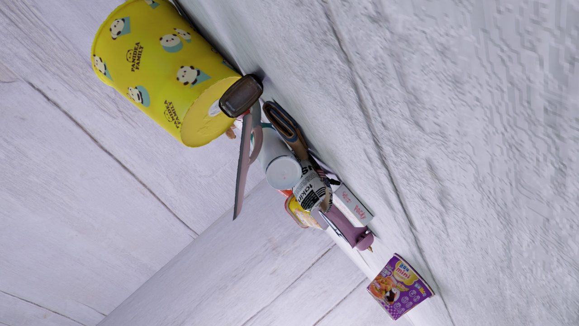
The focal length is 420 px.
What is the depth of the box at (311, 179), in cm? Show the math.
Opposite edges: (299, 162), (330, 207)
True span across the view ≈ 10.9 cm
Span in pixels = √((330 - 299)² + (207 - 162)²) = 55 px
Distance = focal length · true span / span in pixels = 420 · 10.9 / 55 = 83.2 cm
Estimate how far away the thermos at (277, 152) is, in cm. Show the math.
Opposite edges: (262, 123), (301, 176)
True span across the view ≈ 13.3 cm
Span in pixels = √((301 - 262)² + (176 - 123)²) = 66 px
Distance = focal length · true span / span in pixels = 420 · 13.3 / 66 = 84.6 cm
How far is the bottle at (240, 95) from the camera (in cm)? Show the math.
Opposite edges: (259, 77), (224, 113)
True span across the view ≈ 8.6 cm
Span in pixels = √((259 - 224)² + (113 - 77)²) = 50 px
Distance = focal length · true span / span in pixels = 420 · 8.6 / 50 = 72.2 cm
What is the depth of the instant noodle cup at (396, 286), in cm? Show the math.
Opposite edges: (394, 253), (433, 296)
True span across the view ≈ 11.8 cm
Span in pixels = √((433 - 394)² + (296 - 253)²) = 58 px
Distance = focal length · true span / span in pixels = 420 · 11.8 / 58 = 85.4 cm
